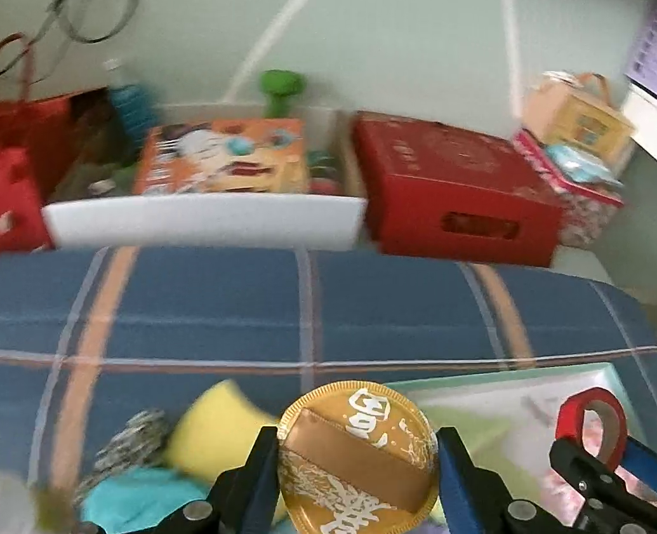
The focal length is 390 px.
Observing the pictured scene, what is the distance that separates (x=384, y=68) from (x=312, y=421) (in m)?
0.683

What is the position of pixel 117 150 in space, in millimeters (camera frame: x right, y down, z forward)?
(-368, -219, 598)

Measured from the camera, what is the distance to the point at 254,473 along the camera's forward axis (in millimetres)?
82

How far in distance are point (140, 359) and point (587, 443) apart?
409 mm

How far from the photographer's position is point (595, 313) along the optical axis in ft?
1.473

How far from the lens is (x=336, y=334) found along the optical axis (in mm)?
362

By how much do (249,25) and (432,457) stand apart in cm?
67.7

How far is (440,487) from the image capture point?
0.095 metres

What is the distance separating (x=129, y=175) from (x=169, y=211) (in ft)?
0.412

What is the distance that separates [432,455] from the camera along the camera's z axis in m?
0.099

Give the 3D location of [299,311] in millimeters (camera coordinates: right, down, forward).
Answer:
(-28, 43, 376)

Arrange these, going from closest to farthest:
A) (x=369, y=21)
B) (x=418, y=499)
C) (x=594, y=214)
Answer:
(x=418, y=499)
(x=369, y=21)
(x=594, y=214)

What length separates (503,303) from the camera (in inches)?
16.99

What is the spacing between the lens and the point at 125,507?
0.155 meters

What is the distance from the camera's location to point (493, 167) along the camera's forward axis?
0.611 m

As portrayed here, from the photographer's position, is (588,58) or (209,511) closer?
(209,511)

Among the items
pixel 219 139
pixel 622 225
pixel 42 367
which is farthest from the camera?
pixel 622 225

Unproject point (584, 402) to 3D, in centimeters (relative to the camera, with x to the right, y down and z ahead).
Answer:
(14.3, 7.0, 17.4)

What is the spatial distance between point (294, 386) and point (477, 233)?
0.391 metres

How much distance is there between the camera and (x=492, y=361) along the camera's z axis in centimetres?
36.4

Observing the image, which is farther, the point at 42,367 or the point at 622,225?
the point at 622,225

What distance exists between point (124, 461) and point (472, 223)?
1.747 feet

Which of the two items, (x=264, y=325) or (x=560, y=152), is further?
(x=560, y=152)
